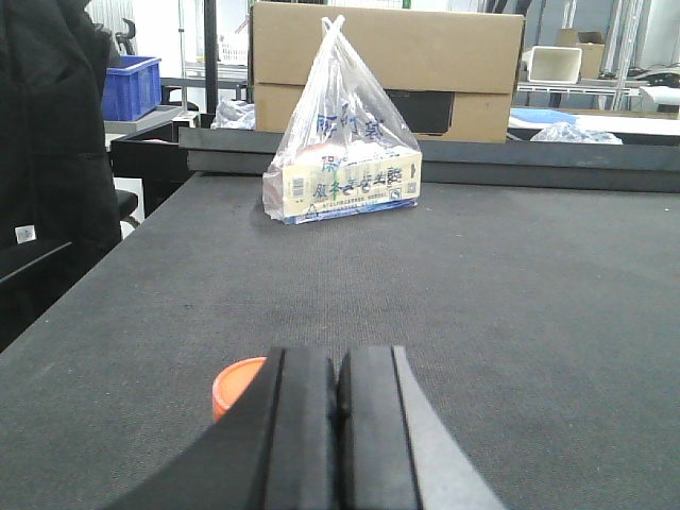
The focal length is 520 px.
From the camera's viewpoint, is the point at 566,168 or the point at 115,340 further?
the point at 566,168

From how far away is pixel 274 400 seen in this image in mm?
88

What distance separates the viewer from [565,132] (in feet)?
5.25

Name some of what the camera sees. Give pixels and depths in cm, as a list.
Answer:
- bag (346, 160): 70.8 cm
- big brown box (425, 64): 88.2 cm
- blue bin (129, 86): 136.9 cm

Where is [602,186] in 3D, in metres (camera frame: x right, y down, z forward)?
(0.484, -0.078, 0.932)

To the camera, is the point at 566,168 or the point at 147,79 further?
the point at 147,79

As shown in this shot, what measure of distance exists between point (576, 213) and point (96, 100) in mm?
838

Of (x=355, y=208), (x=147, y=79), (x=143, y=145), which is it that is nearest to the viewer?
(x=355, y=208)

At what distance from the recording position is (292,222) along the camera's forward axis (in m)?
0.69

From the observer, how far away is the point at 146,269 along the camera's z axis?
552 millimetres

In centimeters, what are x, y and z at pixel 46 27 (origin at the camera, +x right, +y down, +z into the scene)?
(-48.0, -34.9, 90.6)

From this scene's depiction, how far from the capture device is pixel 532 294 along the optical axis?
52.4 centimetres

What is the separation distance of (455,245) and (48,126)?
2.341 feet

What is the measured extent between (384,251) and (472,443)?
1.024 feet

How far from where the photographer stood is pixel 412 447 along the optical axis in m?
0.08

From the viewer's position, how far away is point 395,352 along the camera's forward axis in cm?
10.1

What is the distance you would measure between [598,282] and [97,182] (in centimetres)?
82.4

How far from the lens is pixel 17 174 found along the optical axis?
0.90m
